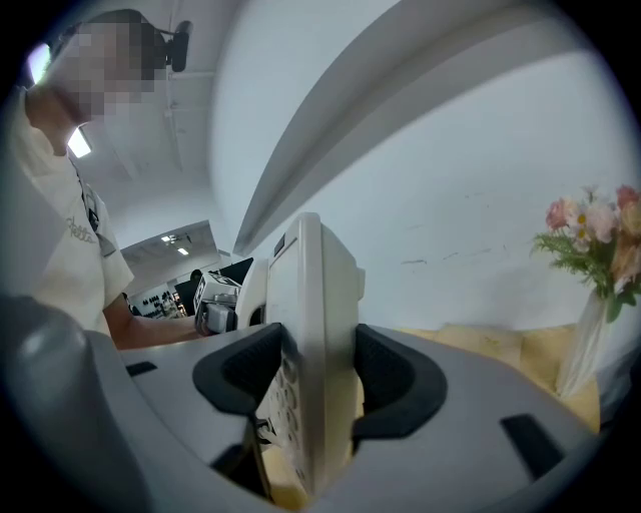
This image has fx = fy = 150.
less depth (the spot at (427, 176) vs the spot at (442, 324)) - The spot at (427, 176)
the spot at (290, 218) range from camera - 84.8 cm
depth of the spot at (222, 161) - 110.9 cm
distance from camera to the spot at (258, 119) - 45.9 cm
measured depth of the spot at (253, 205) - 87.8 cm
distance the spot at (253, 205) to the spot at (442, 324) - 107.4 cm
